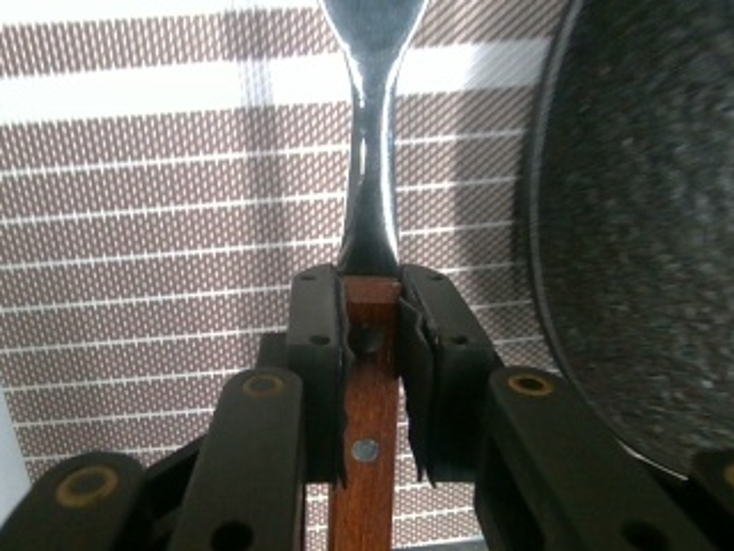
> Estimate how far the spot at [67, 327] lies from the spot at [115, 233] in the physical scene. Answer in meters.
0.033 m
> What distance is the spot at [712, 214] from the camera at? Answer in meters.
0.148 m
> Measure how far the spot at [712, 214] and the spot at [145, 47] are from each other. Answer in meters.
0.159 m
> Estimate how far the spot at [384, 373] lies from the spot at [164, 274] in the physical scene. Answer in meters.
0.076 m
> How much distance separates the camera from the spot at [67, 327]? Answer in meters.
0.138 m
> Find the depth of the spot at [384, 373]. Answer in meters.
0.096 m
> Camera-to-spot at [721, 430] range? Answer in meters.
0.169 m
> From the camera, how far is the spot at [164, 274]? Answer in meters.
0.138 m
